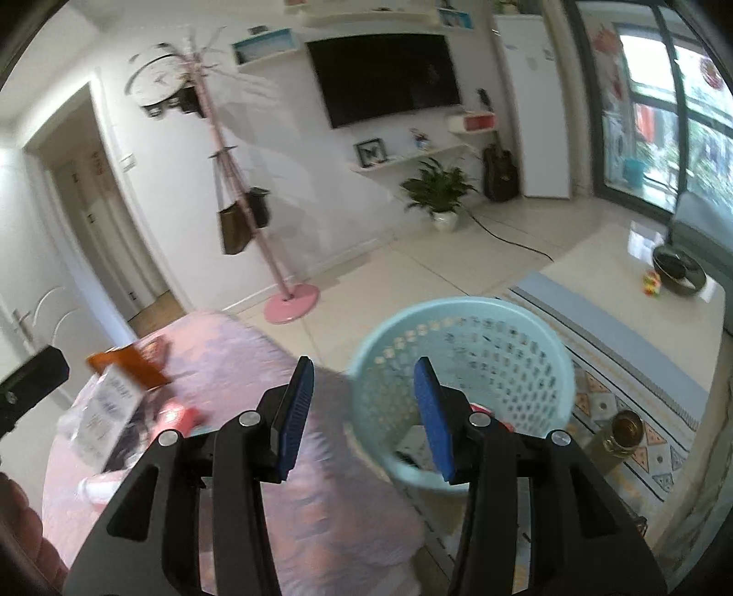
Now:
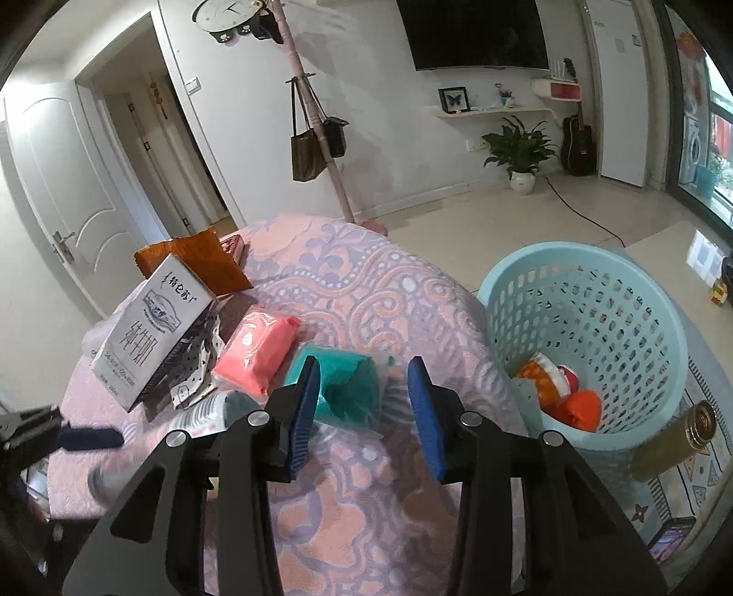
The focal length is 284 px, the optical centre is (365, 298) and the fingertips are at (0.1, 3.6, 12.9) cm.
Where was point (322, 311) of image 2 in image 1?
[214, 401]
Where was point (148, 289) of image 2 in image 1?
[100, 390]
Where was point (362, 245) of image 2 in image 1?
[241, 345]
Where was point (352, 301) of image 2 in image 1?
[233, 392]
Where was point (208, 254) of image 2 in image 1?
[138, 360]
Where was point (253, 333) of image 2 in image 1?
[169, 419]
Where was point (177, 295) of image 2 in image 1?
[120, 393]
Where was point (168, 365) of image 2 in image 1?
[122, 443]
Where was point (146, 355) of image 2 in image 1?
[106, 436]
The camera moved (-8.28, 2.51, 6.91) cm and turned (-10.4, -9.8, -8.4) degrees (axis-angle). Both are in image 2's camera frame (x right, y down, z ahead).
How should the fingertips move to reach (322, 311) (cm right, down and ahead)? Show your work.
Match in image 1: (214, 401)
Lens distortion: too large to triangulate
Depth ≈ 19.9 cm
Right of the camera = (x − centre x) × depth ÷ focal length = (322 − 365) × 19.9 ÷ 284 = -3.0 cm
Down from the camera = (y − centre y) × depth ÷ focal length = (311 − 298) × 19.9 ÷ 284 = 0.9 cm
From the fingertips = (right, down, depth) − fingertips = (-3.0, 0.9, 19.9) − (0.1, 3.6, 12.9) = (-3.1, -2.7, 7.0) cm
Between the fingers? no
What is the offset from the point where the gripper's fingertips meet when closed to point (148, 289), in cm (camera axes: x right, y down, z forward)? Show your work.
Match in image 1: (100, 390)
Lens distortion: too large to triangulate
Depth ≈ 16.9 cm
Right of the camera ≈ -16.6 cm
Down from the camera ≈ -0.7 cm
From the fingertips = (right, down, depth) − fingertips = (-16.6, -0.7, 16.9) − (0.1, 3.6, 12.9) = (-16.7, -4.3, 4.0) cm
Between the fingers? no
